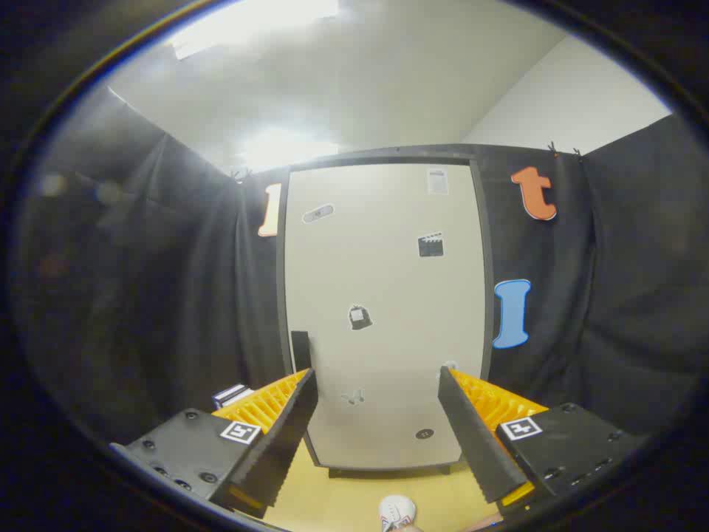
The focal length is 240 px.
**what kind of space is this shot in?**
It's an indoor area closed off with black curtains, under bright ceiling lights.

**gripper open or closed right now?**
It's open, with a clear gap between the two fingers.

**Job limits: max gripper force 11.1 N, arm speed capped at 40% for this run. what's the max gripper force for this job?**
The max gripper force is 11.1 N.

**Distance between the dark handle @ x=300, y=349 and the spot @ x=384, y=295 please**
17.7 cm.

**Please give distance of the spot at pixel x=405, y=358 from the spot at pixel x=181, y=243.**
97.9 cm.

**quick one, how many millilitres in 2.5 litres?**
2500 mL

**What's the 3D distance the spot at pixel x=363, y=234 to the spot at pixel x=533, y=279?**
81.4 cm.

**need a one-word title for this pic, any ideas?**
Reaching

